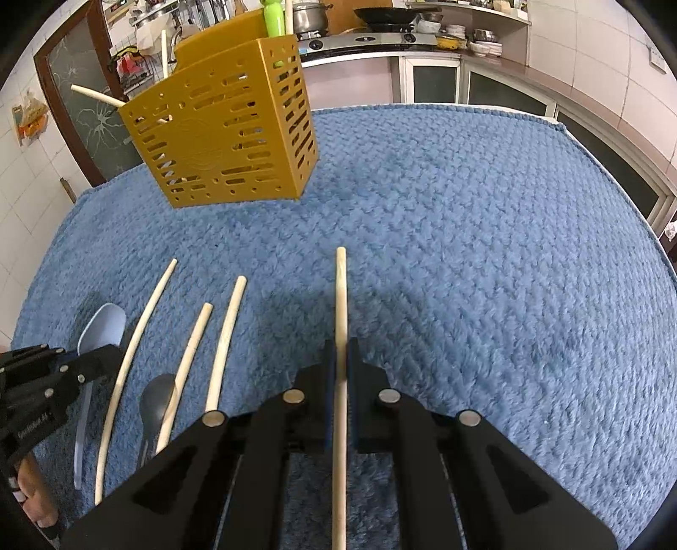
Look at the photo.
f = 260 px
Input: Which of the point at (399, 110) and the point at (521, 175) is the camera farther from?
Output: the point at (399, 110)
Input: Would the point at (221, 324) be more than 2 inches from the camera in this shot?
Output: yes
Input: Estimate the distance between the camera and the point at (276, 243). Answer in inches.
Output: ~7.0 inches
